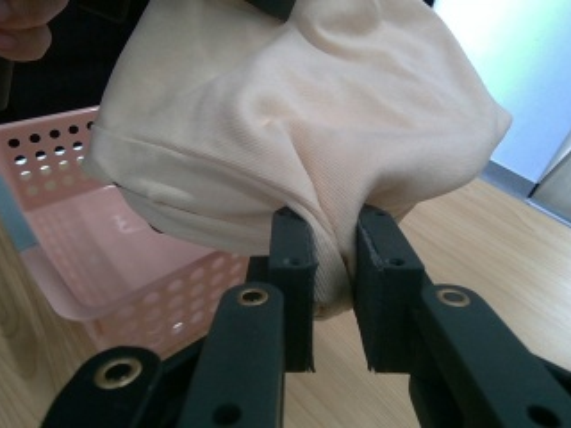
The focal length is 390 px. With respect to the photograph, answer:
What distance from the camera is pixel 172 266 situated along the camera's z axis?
1.056ft

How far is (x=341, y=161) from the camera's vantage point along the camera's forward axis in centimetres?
9.9

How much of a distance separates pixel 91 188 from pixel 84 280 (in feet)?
0.37

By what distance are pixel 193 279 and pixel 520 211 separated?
397 mm

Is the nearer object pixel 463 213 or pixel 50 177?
pixel 50 177

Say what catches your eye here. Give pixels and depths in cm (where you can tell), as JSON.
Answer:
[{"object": "table", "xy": [545, 275], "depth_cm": 37.0}, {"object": "beige cloth", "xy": [293, 134]}]

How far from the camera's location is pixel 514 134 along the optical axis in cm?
156.1

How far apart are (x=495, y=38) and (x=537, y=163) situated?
52.6 centimetres

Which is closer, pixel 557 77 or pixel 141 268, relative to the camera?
pixel 141 268

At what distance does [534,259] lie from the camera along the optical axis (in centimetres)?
38.6

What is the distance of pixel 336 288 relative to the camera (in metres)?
0.09

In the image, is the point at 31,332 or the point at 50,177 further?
the point at 50,177

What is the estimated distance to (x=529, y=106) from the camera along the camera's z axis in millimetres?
1487

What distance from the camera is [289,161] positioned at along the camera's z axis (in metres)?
0.10

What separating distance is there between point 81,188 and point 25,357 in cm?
16.6

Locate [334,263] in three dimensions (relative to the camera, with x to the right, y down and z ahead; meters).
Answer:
(0.012, 0.012, 0.094)

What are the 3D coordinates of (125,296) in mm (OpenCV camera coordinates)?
(-82, 43, 201)

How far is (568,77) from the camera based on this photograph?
1367 mm
